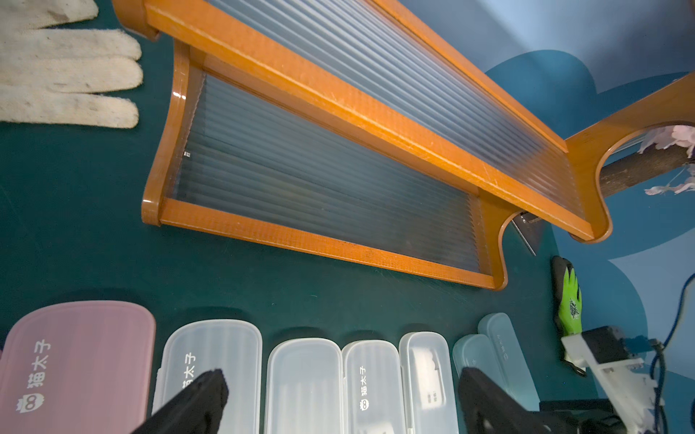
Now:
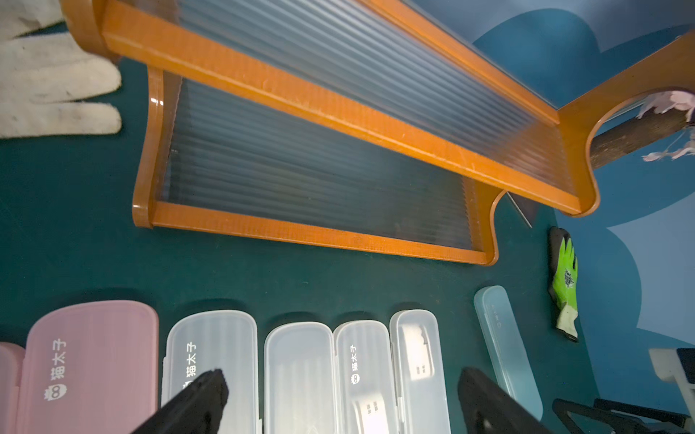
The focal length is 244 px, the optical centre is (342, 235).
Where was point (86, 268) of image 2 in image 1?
[83, 264]
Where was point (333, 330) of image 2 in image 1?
[342, 348]
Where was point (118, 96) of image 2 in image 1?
[138, 93]
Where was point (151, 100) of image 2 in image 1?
[174, 94]
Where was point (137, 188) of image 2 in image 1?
[150, 182]
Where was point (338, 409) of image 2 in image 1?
out of view
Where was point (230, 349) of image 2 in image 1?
[231, 363]
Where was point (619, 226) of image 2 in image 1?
[622, 259]
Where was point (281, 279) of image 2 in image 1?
[289, 290]
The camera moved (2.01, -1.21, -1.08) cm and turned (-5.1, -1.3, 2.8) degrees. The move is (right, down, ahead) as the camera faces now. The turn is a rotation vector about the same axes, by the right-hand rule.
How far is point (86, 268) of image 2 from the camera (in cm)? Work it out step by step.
Same point in image 1: (83, 264)
Lens distortion: small
With the camera's turn undone = (83, 264) rotated by (5.1, 1.3, -2.8) degrees = (98, 254)
Disparity in y = 254 − 268 = -14 px
Pixels from centre = 254 − 235 = 19 px
Depth = (focal length × move down − pixels from centre × move ahead) / disparity = (244 × (-1.21) − 19 × (-1.08)) / (-14) = (-295.24 − (-20.52)) / (-14) = -274.72 / (-14) = 19.6 cm
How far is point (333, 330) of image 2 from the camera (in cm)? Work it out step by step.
Same point in image 1: (342, 348)
Lens distortion: small, but non-square pixels can throw off triangulation
Estimated depth ≈ 28.8 cm
